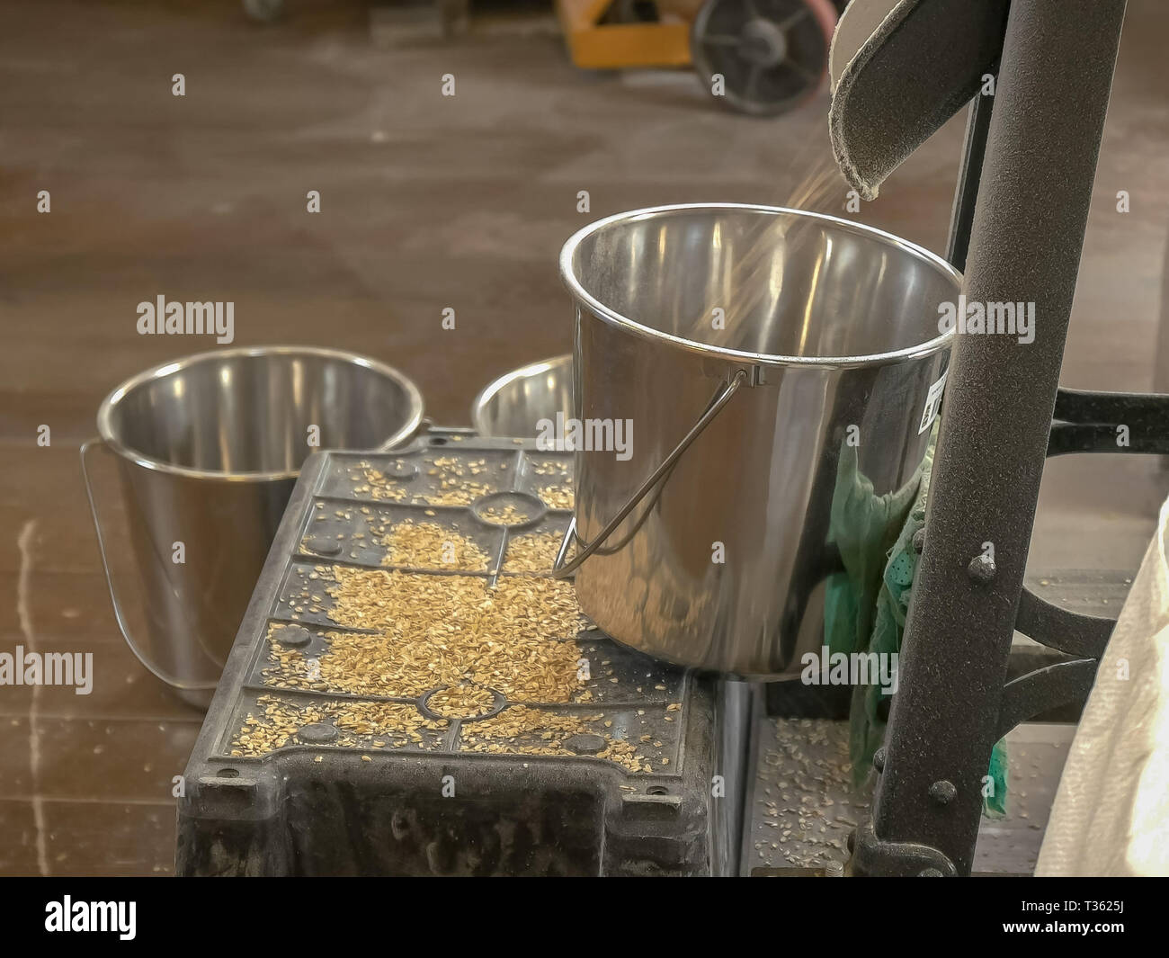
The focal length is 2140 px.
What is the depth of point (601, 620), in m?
1.547
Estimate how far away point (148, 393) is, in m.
2.036
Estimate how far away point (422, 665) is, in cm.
154.7
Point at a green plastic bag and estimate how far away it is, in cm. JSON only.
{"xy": [880, 595], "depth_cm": 148.9}
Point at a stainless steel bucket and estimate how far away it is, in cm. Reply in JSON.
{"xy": [740, 417], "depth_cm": 142.3}
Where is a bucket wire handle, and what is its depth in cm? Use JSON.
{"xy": [113, 593], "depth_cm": 195.5}
